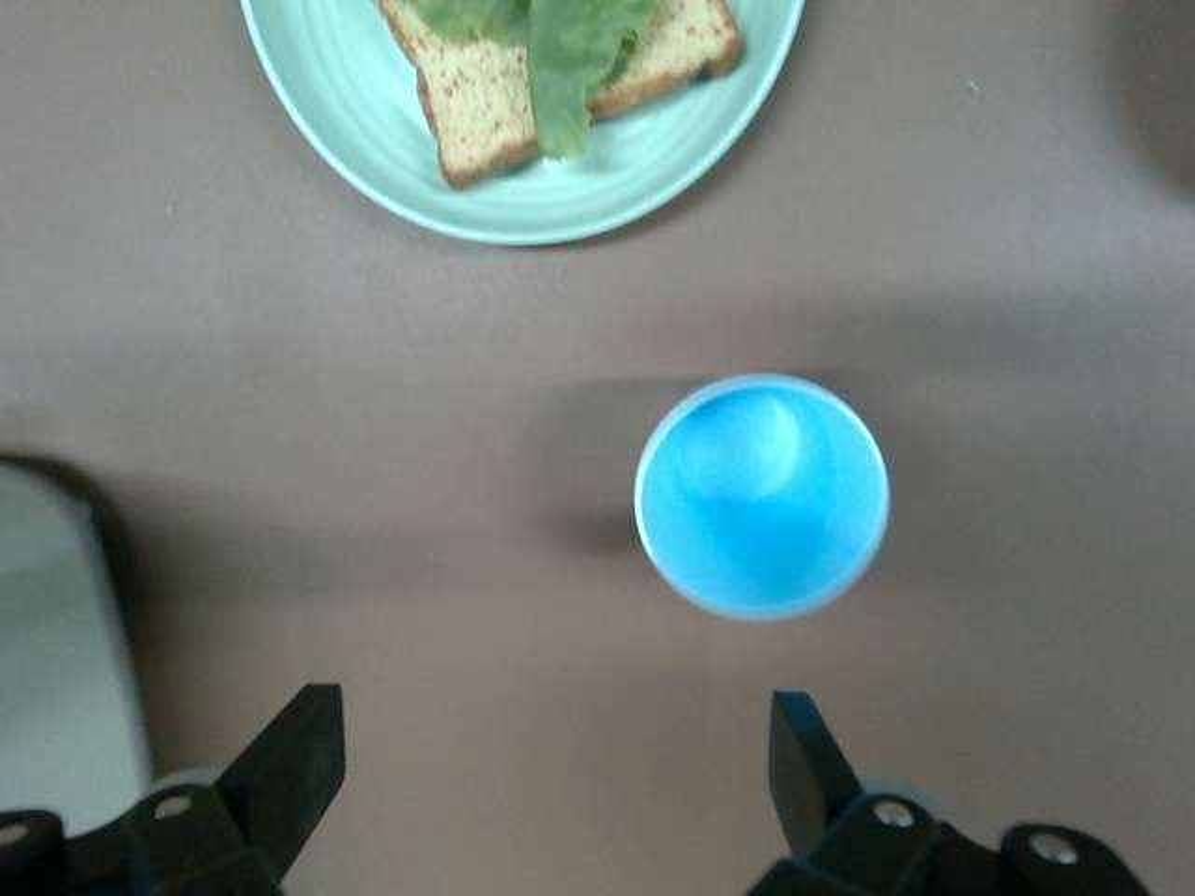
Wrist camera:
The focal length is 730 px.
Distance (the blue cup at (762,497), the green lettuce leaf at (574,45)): 0.184 m
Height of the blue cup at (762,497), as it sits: 0.079 m
